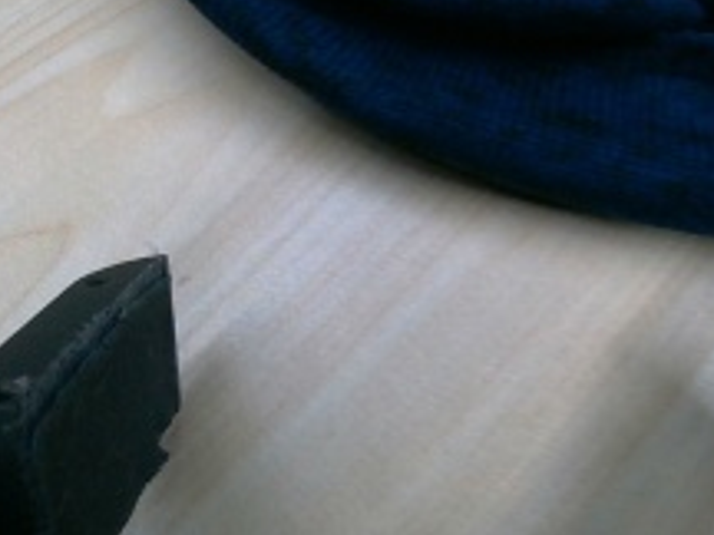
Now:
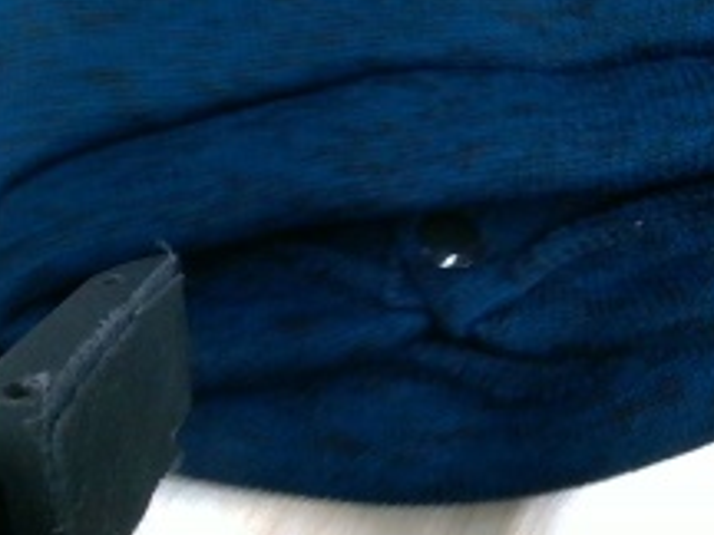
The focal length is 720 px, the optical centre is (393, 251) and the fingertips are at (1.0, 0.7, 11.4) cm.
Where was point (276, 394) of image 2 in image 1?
[506, 63]
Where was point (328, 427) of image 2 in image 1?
[561, 106]
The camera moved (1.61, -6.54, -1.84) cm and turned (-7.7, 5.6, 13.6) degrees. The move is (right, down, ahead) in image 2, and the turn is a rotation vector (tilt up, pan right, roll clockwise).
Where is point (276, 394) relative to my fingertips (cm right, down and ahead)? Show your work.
In image 1: (506, 63)
Lens distortion: small
Corrected for the turn = (506, 63) rotated by (7.7, -5.6, -13.6) degrees = (378, -56)
Disparity in y = -56 - 394 = -450 px
Pixels from centre = -56 - 251 = -307 px
Depth = (focal length × move down - pixels from centre × move ahead) / disparity = (720 × (-6.54) - (-307) × (-1.84)) / (-450) = (-4708.8 - 564.88) / (-450) = -5273.68 / (-450) = 11.7 cm
Right of the camera = (x - centre x) × depth / focal length = (276 - 393) × 11.7 / 720 = -1.9 cm
Down from the camera = (y - centre y) × depth / focal length = (394 - 251) × 11.7 / 720 = 2.3 cm
Offset = (right, down, depth) - fingertips = (-1.9, 2.3, 11.7) - (1.0, 0.7, 11.4) = (-2.9, 1.6, 0.3) cm
Between the fingers? maybe
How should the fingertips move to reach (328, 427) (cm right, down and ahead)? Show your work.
In image 1: (561, 106)
Lens distortion: small
Corrected for the turn = (561, 106) rotated by (7.7, -5.6, -13.6) degrees = (443, -23)
Disparity in y = -23 - 427 = -450 px
Pixels from centre = -23 - 251 = -274 px
Depth = (focal length × move down - pixels from centre × move ahead) / disparity = (720 × (-6.54) - (-274) × (-1.84)) / (-450) = (-4708.8 - 504.16) / (-450) = -5212.96 / (-450) = 11.6 cm
Right of the camera = (x - centre x) × depth / focal length = (328 - 393) × 11.6 / 720 = -1.0 cm
Down from the camera = (y - centre y) × depth / focal length = (427 - 251) × 11.6 / 720 = 2.8 cm
Offset = (right, down, depth) - fingertips = (-1.0, 2.8, 11.6) - (1.0, 0.7, 11.4) = (-2.0, 2.1, 0.2) cm
Between the fingers? no
